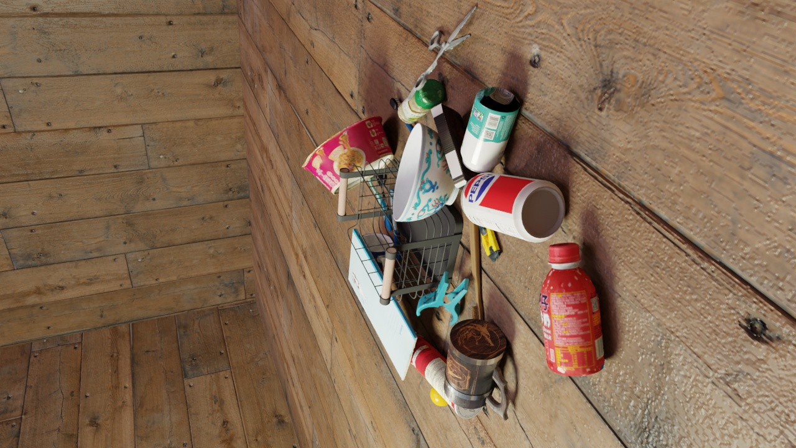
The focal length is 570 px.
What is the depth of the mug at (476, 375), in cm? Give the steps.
Edges: (471, 319), (471, 417)
True size across the line of sight ≈ 14.2 cm
Apparent size = 417 - 319 = 98 px
Distance = focal length * true size / apparent size = 570 * 14.2 / 98 = 82.6 cm
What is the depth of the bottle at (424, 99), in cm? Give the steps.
Edges: (399, 117), (443, 84)
True size across the line of sight ≈ 8.8 cm
Apparent size = sqrt((443 - 399)^2 + (117 - 84)^2) = 55 px
Distance = focal length * true size / apparent size = 570 * 8.8 / 55 = 91.2 cm
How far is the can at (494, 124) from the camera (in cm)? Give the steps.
Edges: (502, 88), (474, 172)
True size across the line of sight ≈ 11.1 cm
Apparent size = sqrt((502 - 474)^2 + (172 - 88)^2) = 89 px
Distance = focal length * true size / apparent size = 570 * 11.1 / 89 = 71.1 cm
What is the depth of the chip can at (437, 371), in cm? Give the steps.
Edges: (415, 346), (476, 415)
True size across the line of sight ≈ 16.0 cm
Apparent size = sqrt((476 - 415)^2 + (415 - 346)^2) = 92 px
Distance = focal length * true size / apparent size = 570 * 16.0 / 92 = 99.1 cm
